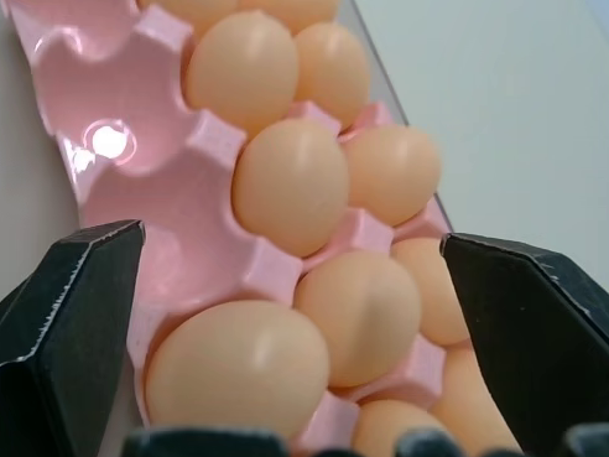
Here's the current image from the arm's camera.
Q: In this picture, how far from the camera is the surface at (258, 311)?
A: 5.0 inches
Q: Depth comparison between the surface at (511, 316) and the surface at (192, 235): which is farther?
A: The surface at (192, 235)
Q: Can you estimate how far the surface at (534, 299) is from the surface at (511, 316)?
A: 0.3 inches
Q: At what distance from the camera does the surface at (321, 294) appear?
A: 5.7 inches
